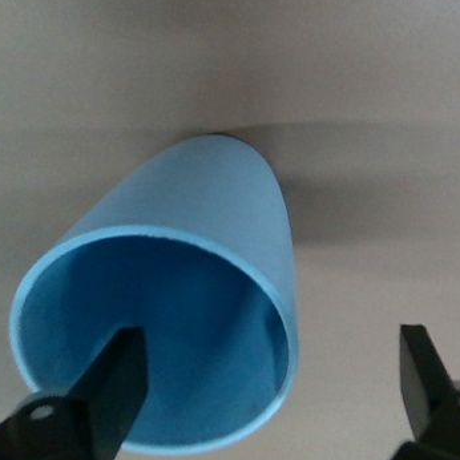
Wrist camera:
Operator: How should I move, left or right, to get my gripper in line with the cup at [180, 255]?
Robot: left
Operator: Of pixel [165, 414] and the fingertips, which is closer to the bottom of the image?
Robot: pixel [165, 414]
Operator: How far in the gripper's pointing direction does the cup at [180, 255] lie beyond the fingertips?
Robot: 0.071 m
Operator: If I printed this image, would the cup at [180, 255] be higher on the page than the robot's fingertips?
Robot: yes
